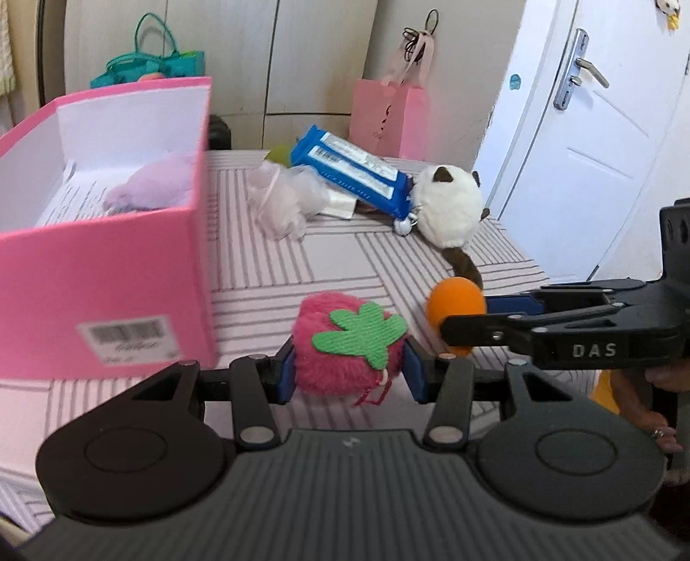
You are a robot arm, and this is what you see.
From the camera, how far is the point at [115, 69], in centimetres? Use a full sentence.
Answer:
From where the picture was taken, the point at [115, 69] is about 60.1 centimetres away.
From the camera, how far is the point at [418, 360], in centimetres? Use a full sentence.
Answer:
The camera sees the point at [418, 360] at a depth of 12.1 centimetres.
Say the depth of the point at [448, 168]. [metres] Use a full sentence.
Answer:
From the viewpoint of this photo, the point at [448, 168] is 0.296 metres away.
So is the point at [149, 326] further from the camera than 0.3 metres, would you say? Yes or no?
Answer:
No
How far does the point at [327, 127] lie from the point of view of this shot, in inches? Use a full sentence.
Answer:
In camera coordinates, the point at [327, 127] has a depth of 44.8 inches.
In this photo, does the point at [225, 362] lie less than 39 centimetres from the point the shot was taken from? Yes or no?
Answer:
Yes
